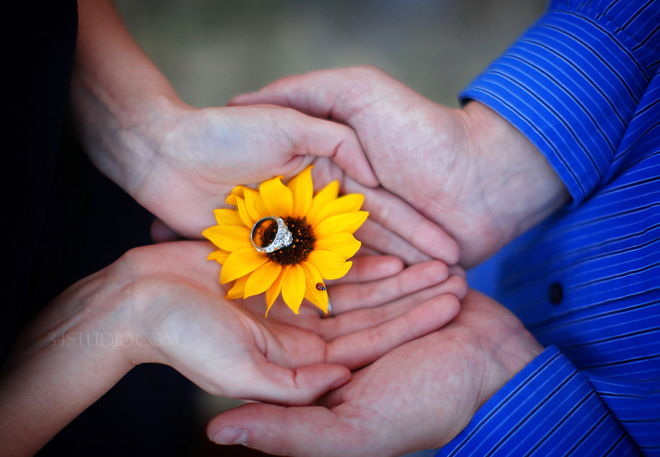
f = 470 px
### I'm wondering whether the yellow sunflower is less wide than 2.5 inches. Answer yes or no.
no

